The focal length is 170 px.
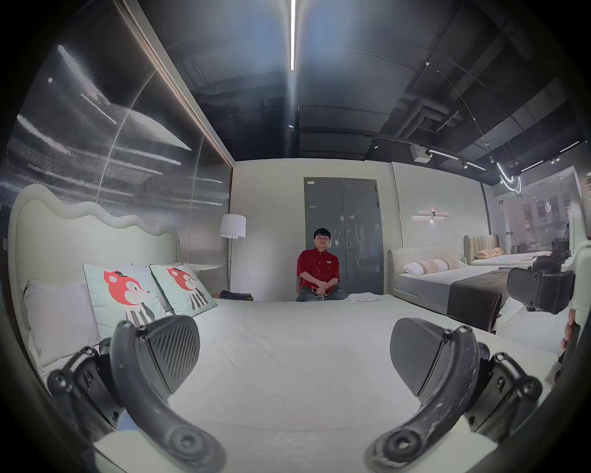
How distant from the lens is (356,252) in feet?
9.861

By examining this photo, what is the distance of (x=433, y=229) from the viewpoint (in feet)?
9.765

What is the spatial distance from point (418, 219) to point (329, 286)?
8.775 ft

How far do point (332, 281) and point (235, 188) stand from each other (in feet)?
8.187

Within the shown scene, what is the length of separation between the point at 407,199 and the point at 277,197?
2625 millimetres

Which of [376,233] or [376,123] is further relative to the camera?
[376,233]

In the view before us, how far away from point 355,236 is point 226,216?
2167 millimetres

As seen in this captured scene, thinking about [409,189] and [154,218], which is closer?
[154,218]

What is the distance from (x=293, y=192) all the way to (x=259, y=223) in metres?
0.824

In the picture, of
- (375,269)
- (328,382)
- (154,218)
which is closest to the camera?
(328,382)

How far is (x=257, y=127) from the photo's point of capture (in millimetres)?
3301

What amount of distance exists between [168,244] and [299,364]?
1467 mm

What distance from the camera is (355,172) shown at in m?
3.169

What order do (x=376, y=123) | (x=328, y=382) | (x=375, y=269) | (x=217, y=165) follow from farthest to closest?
(x=375, y=269) → (x=217, y=165) → (x=376, y=123) → (x=328, y=382)

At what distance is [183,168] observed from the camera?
5.284 ft

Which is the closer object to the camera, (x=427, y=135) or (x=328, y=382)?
(x=328, y=382)

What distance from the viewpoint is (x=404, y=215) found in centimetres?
303.5

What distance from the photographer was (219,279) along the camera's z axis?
8.100 ft

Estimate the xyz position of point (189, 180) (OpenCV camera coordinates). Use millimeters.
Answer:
(-1250, -671, 1758)

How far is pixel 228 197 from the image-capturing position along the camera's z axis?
306.5 cm

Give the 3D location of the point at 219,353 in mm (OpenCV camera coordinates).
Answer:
(-294, 444, 537)

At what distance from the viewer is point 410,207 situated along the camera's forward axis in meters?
3.047

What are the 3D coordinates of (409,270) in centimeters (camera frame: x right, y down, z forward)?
(191.4, 56.1, 252.9)
